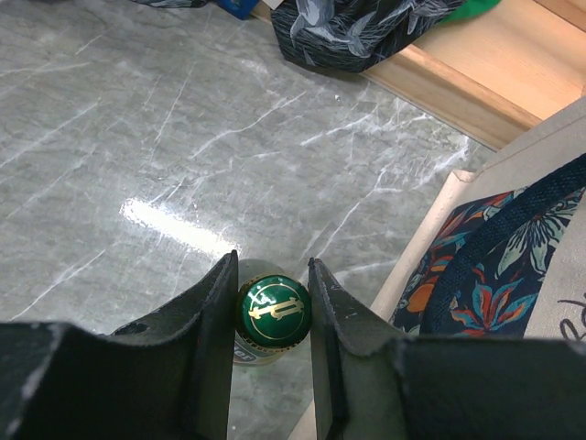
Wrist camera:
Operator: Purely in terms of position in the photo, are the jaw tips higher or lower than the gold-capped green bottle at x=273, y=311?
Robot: higher
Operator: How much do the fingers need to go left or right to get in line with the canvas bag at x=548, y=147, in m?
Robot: right: 0.179
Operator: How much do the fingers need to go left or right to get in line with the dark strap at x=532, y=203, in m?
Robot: right: 0.132
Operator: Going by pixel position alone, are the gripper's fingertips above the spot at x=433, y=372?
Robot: yes
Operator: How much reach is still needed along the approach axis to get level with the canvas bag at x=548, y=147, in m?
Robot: 0.114
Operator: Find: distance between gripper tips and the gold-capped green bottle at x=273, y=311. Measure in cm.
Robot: 3.0
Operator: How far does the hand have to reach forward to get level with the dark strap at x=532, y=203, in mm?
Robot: 46
